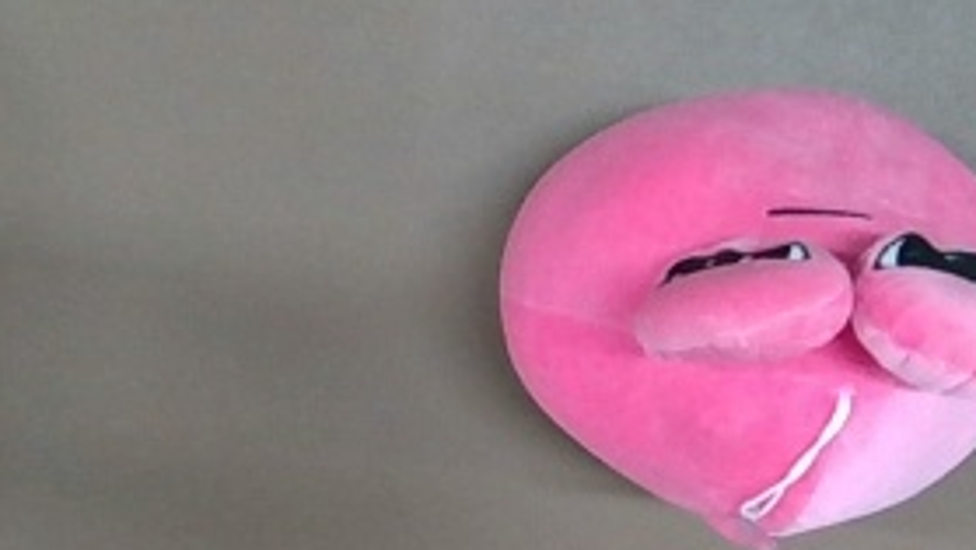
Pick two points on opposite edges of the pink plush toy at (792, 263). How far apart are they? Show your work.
True size ≈ 15.7 cm
Endpoints: (644, 487), (890, 117)
Size in pixels = √((890 − 644)² + (487 − 117)²) = 444 px
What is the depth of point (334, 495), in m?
0.575
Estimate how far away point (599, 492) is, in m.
0.571
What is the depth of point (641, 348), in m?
0.437
